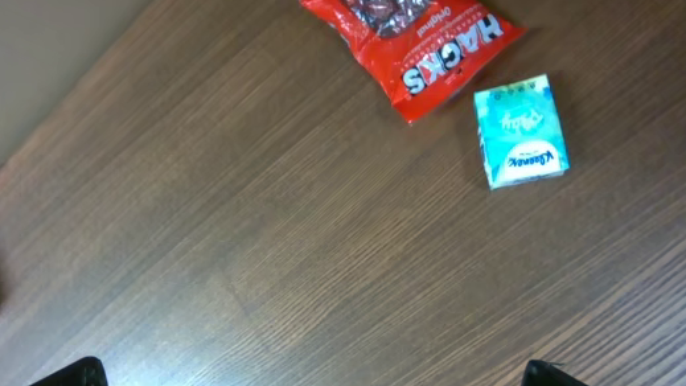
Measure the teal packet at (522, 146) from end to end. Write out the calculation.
Actual span ≈ 7.3 cm
Endpoints: (508, 85), (530, 179)
Span in the image = √((530 − 508)² + (179 − 85)²) = 97 px
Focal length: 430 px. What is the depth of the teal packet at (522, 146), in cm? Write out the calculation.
Depth = focal length × actual span / span in the image = 430 × 7.3 / 97 = 32.4 cm
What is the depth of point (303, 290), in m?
0.378
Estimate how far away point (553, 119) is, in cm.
30.8
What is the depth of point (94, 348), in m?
0.436
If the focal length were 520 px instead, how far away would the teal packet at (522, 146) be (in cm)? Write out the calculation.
Depth = focal length × actual span / span in the image = 520 × 7.3 / 97 = 39.1 cm
